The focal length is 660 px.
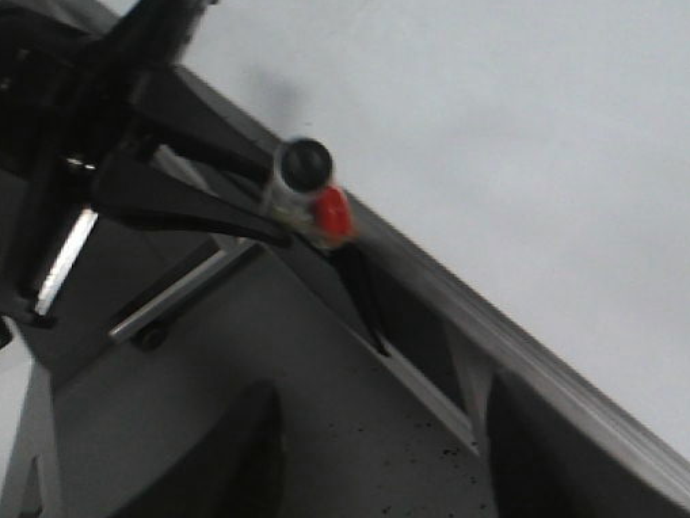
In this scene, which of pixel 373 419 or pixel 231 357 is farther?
pixel 231 357

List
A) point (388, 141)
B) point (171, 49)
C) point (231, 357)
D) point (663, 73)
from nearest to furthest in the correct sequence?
point (663, 73), point (171, 49), point (388, 141), point (231, 357)

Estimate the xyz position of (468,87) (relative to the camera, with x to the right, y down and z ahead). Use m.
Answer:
(0.053, -0.074, 0.282)

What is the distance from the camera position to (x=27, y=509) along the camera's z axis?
49.4 centimetres

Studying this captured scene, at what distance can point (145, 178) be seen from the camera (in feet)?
0.808

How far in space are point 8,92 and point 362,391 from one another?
103.2 centimetres

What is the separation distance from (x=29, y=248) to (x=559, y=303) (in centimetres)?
19.7

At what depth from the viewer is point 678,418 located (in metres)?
0.229

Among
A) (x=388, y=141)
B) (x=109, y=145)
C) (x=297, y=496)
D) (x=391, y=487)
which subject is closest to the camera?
(x=109, y=145)

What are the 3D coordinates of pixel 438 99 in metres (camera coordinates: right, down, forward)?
(0.042, -0.071, 0.294)

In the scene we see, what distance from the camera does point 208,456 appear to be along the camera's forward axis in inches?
3.43

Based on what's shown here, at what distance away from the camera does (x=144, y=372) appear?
57.85 inches

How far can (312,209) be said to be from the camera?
0.242 meters

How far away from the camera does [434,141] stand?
0.296 m

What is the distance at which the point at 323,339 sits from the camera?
4.264 ft

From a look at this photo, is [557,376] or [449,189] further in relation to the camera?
[449,189]

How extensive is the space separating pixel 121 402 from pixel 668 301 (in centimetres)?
139.5

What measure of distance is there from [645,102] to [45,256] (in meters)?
0.223

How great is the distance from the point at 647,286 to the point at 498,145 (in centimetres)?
8.3

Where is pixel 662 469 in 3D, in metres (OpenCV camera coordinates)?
(0.112, 0.074, 0.231)

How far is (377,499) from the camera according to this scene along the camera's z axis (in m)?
1.132

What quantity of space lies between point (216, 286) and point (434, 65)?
122.8cm

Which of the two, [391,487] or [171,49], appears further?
[391,487]
